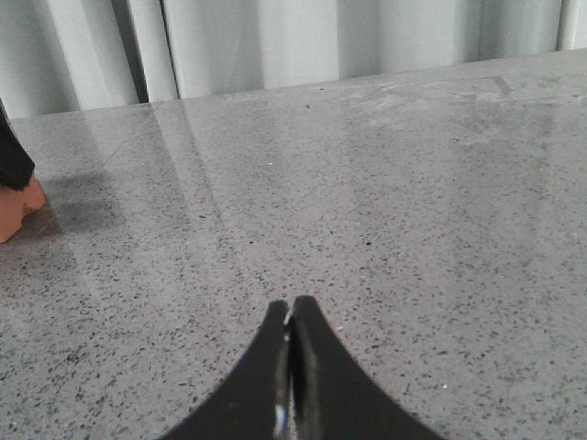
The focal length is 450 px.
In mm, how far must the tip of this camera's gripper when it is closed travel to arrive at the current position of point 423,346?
104

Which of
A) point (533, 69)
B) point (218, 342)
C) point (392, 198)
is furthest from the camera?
point (533, 69)

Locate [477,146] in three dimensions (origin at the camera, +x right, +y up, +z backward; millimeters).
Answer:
(156, 53, -378)

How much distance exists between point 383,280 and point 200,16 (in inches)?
19.27

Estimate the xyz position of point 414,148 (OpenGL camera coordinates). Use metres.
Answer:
(0.108, 0.053, -0.394)

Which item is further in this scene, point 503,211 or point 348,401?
point 503,211

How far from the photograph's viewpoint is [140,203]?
0.367 meters

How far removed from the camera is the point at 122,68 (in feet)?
2.087

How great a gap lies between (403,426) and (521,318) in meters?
0.170

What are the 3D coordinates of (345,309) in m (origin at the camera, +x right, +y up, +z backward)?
(0.027, -0.050, -0.226)

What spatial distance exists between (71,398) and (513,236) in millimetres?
242

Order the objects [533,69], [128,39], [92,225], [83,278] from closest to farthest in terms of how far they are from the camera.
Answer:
[83,278]
[92,225]
[533,69]
[128,39]

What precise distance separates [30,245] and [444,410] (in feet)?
0.965

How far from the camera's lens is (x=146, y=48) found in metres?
0.617

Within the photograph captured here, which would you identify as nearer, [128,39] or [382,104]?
[382,104]

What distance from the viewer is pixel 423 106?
488 mm

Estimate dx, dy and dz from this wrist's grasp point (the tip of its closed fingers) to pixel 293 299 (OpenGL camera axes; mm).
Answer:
(-1, -15, -121)

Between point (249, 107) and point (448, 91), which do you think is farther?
point (249, 107)

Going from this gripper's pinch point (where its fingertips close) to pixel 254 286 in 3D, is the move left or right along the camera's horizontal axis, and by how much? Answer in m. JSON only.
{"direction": "left", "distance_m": 0.023}

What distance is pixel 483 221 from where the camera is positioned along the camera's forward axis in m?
0.279

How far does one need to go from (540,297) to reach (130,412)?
192 mm

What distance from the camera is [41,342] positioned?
0.767ft

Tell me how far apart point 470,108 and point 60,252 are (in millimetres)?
395

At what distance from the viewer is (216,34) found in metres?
0.611

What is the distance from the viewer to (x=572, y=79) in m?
0.505

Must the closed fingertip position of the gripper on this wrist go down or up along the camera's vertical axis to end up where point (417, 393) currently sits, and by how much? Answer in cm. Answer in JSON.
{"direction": "down", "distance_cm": 4.1}

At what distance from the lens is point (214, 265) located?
0.274 m
